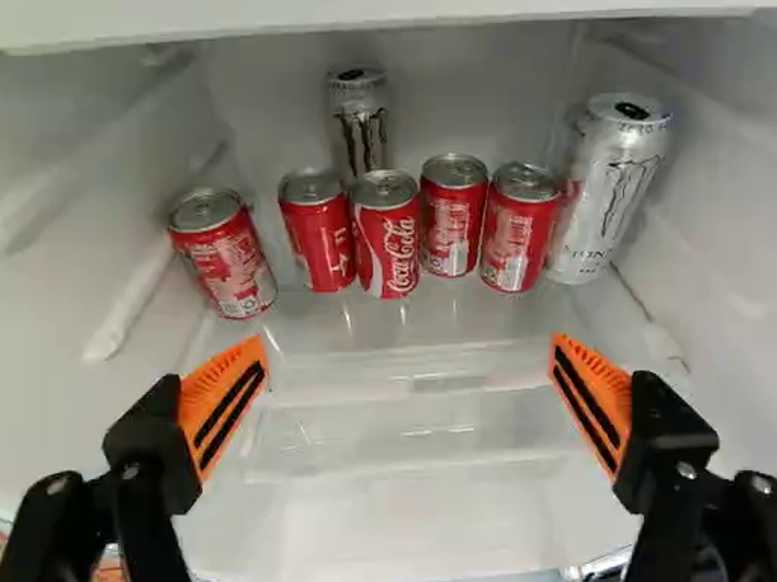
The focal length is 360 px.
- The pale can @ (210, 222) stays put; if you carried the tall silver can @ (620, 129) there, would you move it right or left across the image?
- Left
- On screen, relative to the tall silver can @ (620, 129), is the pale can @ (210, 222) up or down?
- Down
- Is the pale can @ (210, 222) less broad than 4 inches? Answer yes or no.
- Yes
